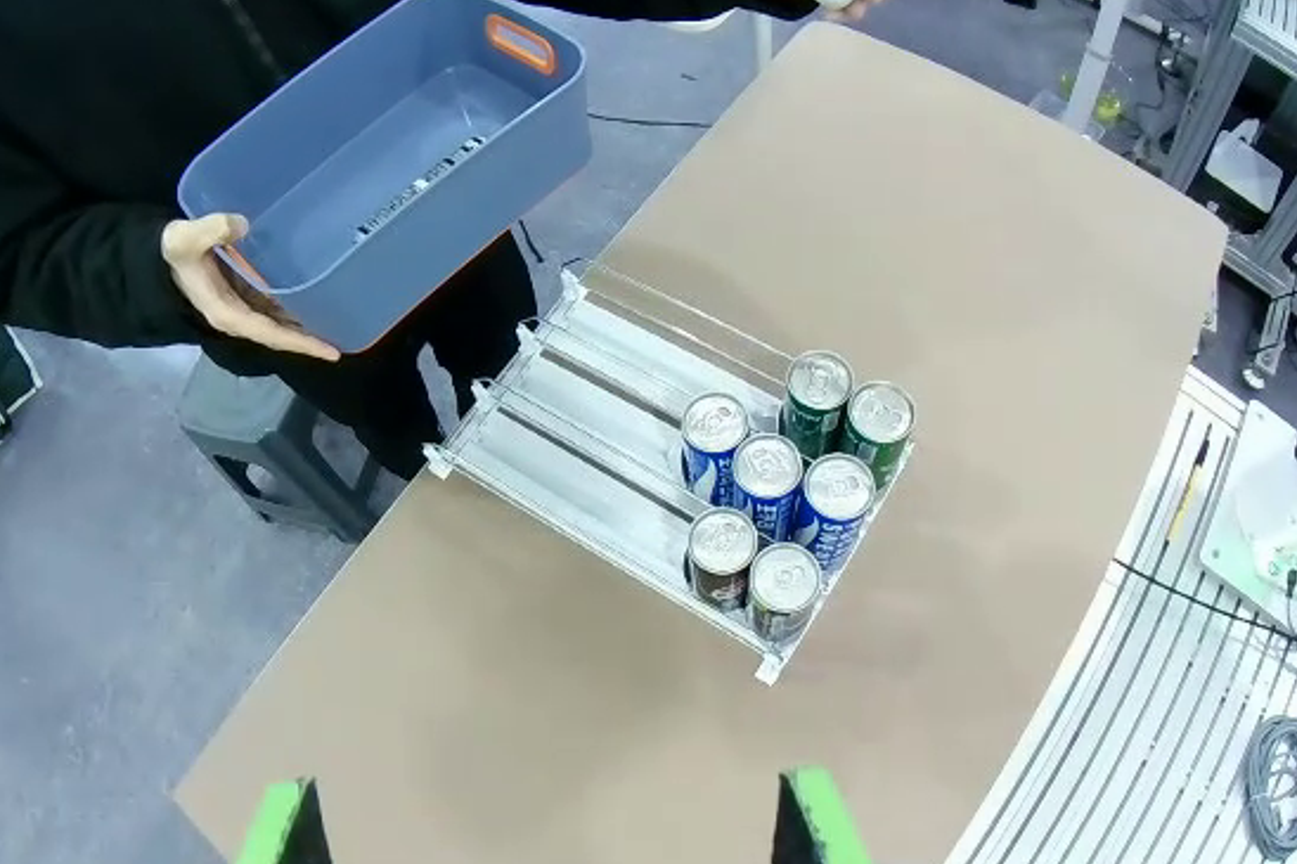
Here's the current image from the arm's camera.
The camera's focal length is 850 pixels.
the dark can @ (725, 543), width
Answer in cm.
4.9 cm
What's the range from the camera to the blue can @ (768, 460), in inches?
The camera is 23.9 in from the blue can @ (768, 460).
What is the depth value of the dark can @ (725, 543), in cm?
Roughly 61.1 cm.
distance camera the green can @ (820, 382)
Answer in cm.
Close to 62.0 cm.
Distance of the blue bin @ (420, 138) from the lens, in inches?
I'd say 25.9 in.
